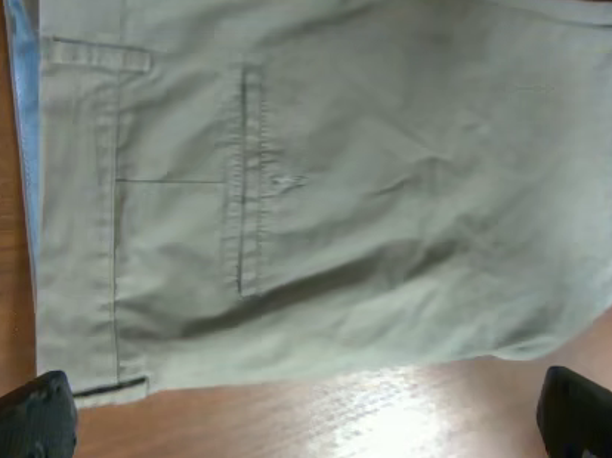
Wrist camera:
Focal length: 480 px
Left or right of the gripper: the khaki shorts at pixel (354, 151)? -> right
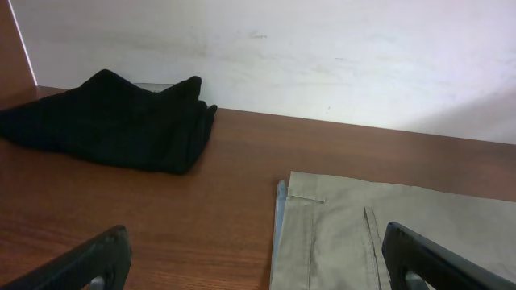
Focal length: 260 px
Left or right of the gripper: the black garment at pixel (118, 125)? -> left
